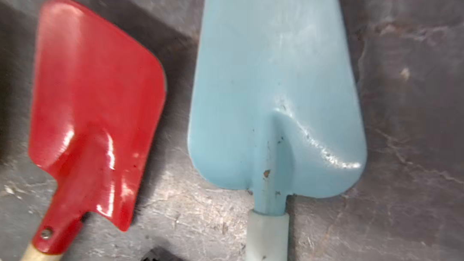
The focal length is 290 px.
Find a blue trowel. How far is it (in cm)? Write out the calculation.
Location: (276, 127)
Endpoints: (211, 182), (365, 161)
Size in pixels = √((365 − 211)² + (182 − 161)²) = 155 px
Real size ≈ 6.7 cm
Distance from the camera = focal length × real size ÷ size in pixels = 290 × 6.7 ÷ 155 = 12.5 cm
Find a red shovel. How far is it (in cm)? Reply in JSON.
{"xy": [98, 77], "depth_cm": 13.1}
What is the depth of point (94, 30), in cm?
12.1
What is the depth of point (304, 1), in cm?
10.1
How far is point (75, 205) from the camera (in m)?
0.154
